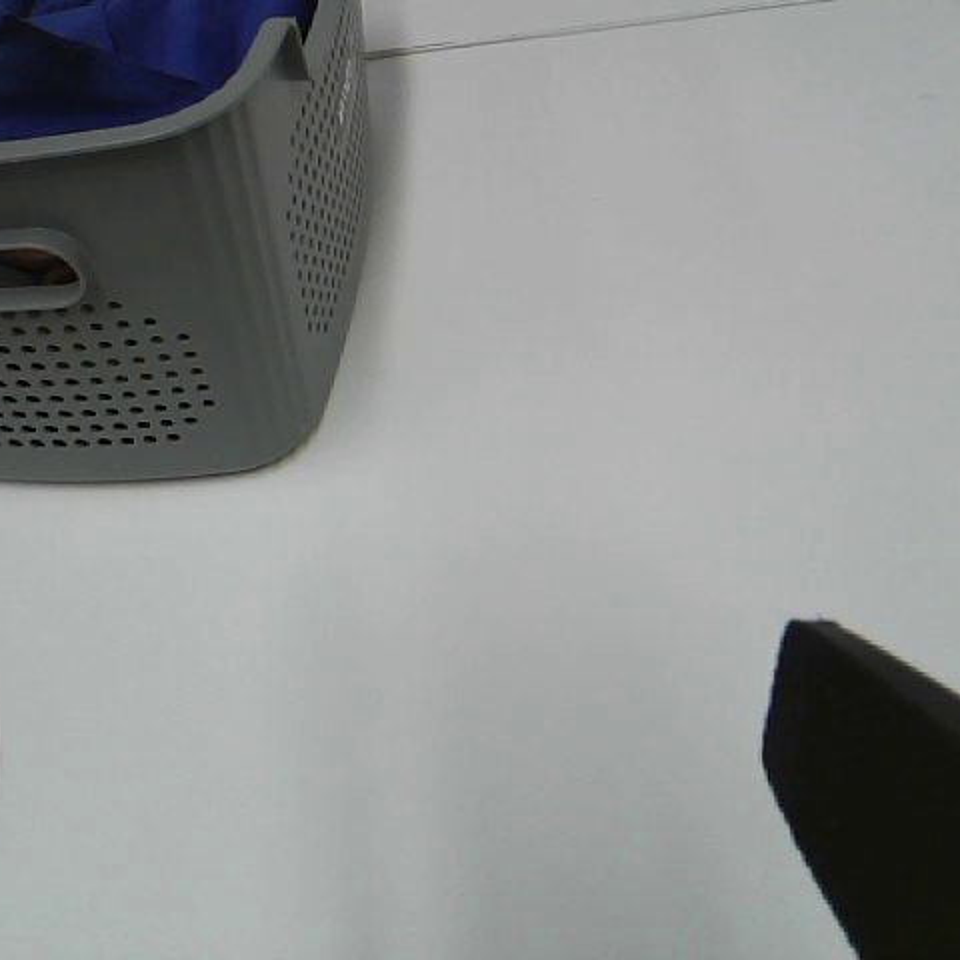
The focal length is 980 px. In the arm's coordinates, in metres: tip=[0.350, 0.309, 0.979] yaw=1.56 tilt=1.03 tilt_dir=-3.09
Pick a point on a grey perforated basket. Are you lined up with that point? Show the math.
Grey perforated basket: at (83, 361)
Going straight down, the gripper lands: below the image
Error right in the image ≈ -0.131 m
Error up in the image ≈ 0.218 m
Image right, in the arm's axes = (cos(yaw), sin(yaw)) = (cos(1.56), sin(1.56)) = (0.011, 1.000)
Image up, in the arm's axes = (-sin(yaw), cos(yaw)) = (-1.000, 0.011)
Move = error right · image right + error up · image up = -0.131 · (0.011, 1.000) + 0.218 · (-1.000, 0.011) = (-0.219, -0.129) m
New position = tip + move = (0.350, 0.309) + (-0.219, -0.129) = (0.131, 0.180) m
Length of the move = √((-0.219)² + (-0.129)²) = 0.254 m
Lined up (within 0.02 m)? 0.254 ≥ 0.02, so no
